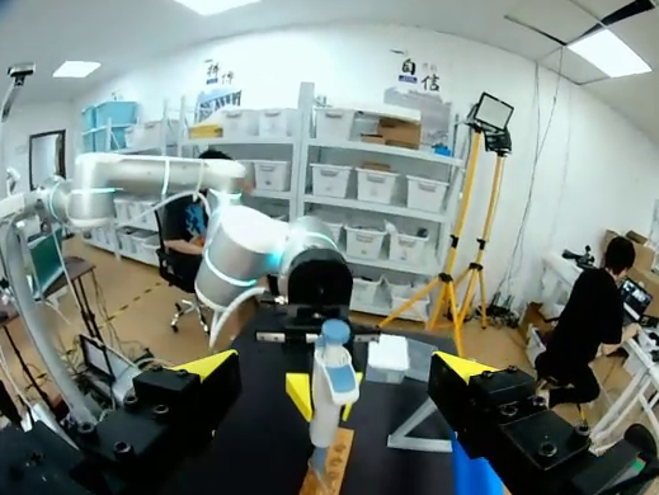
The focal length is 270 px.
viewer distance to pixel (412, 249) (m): 1.9
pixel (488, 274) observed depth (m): 2.3
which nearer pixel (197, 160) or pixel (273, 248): pixel (273, 248)
